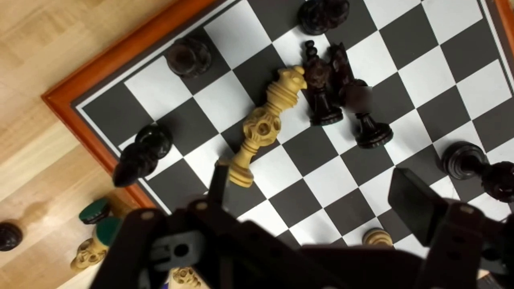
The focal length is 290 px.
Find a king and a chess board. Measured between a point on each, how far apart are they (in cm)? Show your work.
King: pixel (263, 123), depth: about 23.7 cm
Chess board: pixel (431, 53), depth: about 25.0 cm
Gap in the image plane: about 15.5 cm
Depth gap = 25.0 - 23.7 = 1.3 cm
Distance = sqrt(gap in the image plane^2 + depth gap^2) = sqrt(15.5^2 + 1.3^2) = 15.6 cm
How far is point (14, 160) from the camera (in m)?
0.264
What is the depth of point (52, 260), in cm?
29.4
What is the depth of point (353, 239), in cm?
29.8
